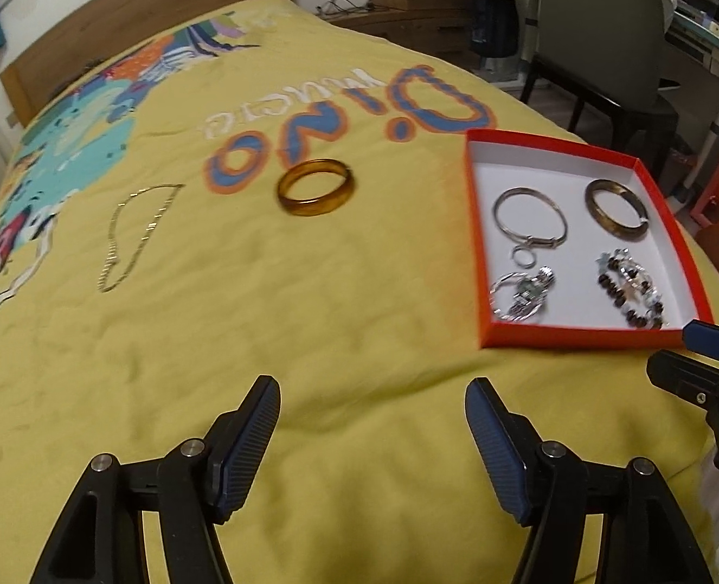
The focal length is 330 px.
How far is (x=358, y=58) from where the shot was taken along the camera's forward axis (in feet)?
1.703

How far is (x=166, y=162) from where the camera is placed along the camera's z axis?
0.373 meters

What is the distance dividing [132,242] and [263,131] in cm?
20.6

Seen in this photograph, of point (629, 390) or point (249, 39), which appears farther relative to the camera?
point (249, 39)

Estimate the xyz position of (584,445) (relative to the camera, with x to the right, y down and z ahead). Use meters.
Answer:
(0.139, 0.096, 0.157)

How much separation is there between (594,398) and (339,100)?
0.429m

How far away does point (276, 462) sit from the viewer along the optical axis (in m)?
0.178

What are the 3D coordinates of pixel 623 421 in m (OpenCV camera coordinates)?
(0.174, 0.086, 0.158)

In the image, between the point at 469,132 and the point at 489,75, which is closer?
the point at 469,132

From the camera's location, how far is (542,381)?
0.182 m

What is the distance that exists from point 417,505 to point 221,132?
0.466 metres

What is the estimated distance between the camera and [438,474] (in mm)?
162

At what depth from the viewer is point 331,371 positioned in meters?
0.204

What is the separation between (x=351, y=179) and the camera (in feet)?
0.973

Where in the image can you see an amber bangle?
[316,187]

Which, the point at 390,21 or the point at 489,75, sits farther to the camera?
the point at 489,75

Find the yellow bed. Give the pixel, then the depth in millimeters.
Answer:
(310, 337), 218 millimeters

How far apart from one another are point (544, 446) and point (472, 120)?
15.16 inches

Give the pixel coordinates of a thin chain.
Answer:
[134,237]

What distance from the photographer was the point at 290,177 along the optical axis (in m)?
0.310
